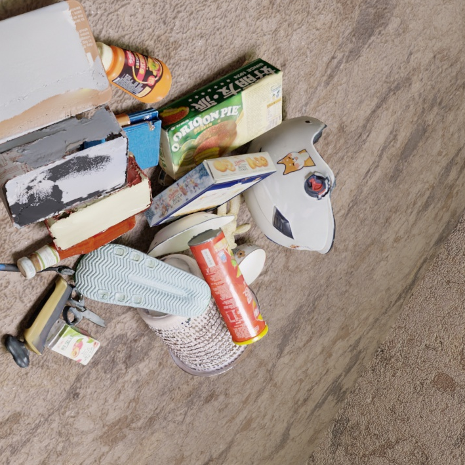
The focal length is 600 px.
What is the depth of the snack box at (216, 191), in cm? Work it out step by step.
Opposite edges: (148, 224), (268, 152)
True size across the view ≈ 24.9 cm
Apparent size = √((268 − 148)² + (224 − 152)²) = 140 px
Distance = focal length × true size / apparent size = 600 × 24.9 / 140 = 106.7 cm
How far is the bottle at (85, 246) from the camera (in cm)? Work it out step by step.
Opposite edges: (19, 269), (136, 218)
True size across the view ≈ 20.8 cm
Apparent size = √((136 − 19)² + (269 − 218)²) = 128 px
Distance = focal length × true size / apparent size = 600 × 20.8 / 128 = 97.5 cm
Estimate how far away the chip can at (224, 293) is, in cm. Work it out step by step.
Opposite edges: (203, 231), (255, 341)
True size across the view ≈ 22.3 cm
Apparent size = √((255 − 203)² + (341 − 231)²) = 122 px
Distance = focal length × true size / apparent size = 600 × 22.3 / 122 = 109.7 cm
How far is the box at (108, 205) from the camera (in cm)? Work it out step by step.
Opposite edges: (55, 246), (146, 174)
True size across the view ≈ 17.5 cm
Apparent size = √((146 − 55)² + (246 − 174)²) = 116 px
Distance = focal length × true size / apparent size = 600 × 17.5 / 116 = 90.5 cm
